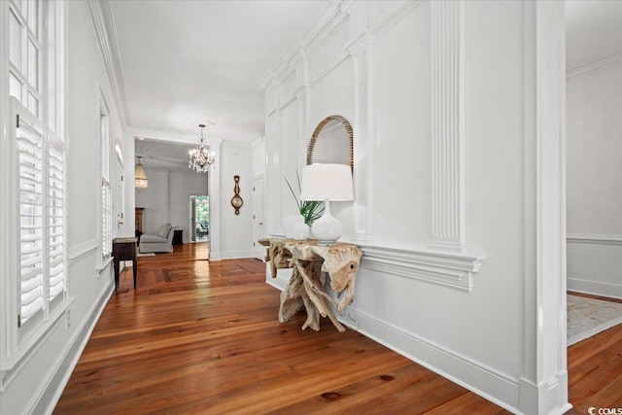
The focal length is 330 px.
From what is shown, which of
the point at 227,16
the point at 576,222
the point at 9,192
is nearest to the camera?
the point at 9,192

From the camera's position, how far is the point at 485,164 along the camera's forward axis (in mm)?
1729

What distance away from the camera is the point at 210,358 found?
7.20ft

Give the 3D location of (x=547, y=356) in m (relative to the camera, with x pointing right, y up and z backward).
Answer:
(1.12, -0.70, -1.54)

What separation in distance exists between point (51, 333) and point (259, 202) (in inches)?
229

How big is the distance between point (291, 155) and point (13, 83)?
2751mm

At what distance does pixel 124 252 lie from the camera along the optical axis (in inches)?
173

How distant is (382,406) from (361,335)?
954 millimetres

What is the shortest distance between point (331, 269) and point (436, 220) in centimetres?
81

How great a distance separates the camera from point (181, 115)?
5.83 m

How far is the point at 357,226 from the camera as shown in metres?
2.75

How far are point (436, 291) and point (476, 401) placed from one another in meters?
0.59

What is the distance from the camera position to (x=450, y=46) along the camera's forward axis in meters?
1.89

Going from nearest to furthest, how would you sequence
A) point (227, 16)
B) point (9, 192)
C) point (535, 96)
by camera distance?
1. point (9, 192)
2. point (535, 96)
3. point (227, 16)

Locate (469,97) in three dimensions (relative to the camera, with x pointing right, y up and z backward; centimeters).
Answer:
(88, 61, -181)

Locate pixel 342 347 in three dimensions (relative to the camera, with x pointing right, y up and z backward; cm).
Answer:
(23, -101, -236)

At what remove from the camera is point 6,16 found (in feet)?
3.72

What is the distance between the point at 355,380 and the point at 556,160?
156 centimetres

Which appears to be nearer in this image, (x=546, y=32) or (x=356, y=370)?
(x=546, y=32)

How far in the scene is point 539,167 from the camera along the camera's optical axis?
4.90ft

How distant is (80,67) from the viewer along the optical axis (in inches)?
96.1

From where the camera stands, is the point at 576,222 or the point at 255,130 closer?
the point at 576,222

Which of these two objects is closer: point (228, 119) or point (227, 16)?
point (227, 16)
